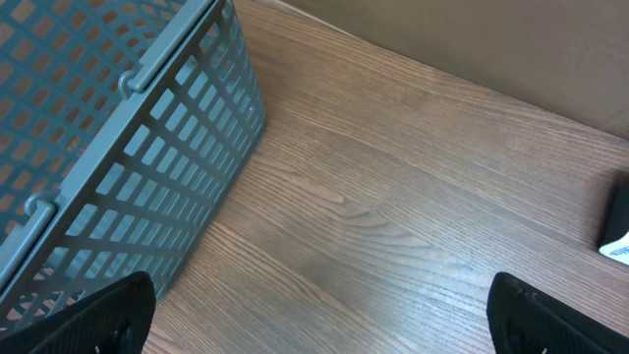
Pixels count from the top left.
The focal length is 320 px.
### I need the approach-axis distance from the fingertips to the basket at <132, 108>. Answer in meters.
0.149 m

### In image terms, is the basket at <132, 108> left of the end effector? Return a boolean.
true

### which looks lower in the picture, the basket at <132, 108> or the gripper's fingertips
the gripper's fingertips

